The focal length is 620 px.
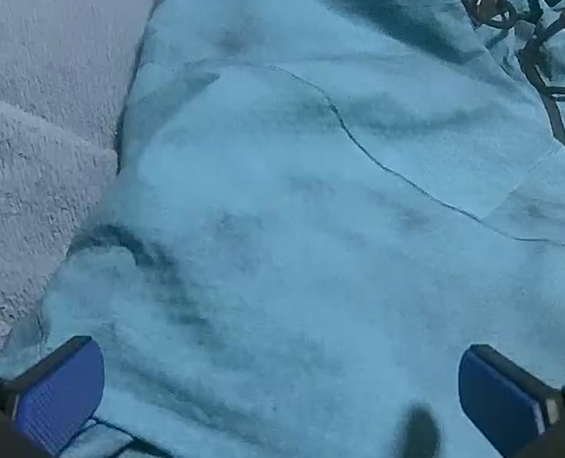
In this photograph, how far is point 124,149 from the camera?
0.250 m

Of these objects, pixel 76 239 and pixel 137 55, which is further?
pixel 137 55

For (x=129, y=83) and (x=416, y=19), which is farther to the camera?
(x=416, y=19)

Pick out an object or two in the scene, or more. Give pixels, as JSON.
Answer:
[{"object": "teal fleece hoodie", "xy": [304, 215]}]

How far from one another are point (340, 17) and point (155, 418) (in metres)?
0.321

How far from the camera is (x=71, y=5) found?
32.1 centimetres

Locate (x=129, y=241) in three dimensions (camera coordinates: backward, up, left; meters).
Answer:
(-0.209, -0.005, 0.052)

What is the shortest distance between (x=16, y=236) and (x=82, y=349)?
0.097 m

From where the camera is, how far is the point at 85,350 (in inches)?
5.06

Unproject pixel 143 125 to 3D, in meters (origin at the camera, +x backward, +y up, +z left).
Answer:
(-0.257, 0.044, 0.059)

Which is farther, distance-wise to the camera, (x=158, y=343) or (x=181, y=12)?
(x=181, y=12)

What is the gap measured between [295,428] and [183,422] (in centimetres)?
3.3

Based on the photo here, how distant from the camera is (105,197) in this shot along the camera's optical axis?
22.5cm

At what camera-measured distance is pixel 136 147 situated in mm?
246

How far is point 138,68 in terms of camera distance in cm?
29.6

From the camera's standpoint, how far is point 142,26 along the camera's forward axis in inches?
12.93

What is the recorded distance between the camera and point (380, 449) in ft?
0.582

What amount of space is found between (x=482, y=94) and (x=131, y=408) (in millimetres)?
326
